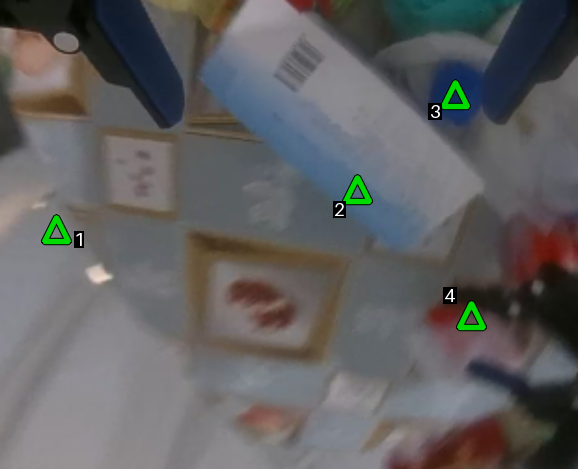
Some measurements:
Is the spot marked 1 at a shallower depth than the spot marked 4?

No.

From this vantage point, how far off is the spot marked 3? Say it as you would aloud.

One hundred sixty-three millimetres.

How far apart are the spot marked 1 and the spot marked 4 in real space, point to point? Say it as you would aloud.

Nine hundred forty millimetres.

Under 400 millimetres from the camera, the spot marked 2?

Yes.

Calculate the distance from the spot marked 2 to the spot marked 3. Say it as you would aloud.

Seventy-three millimetres.

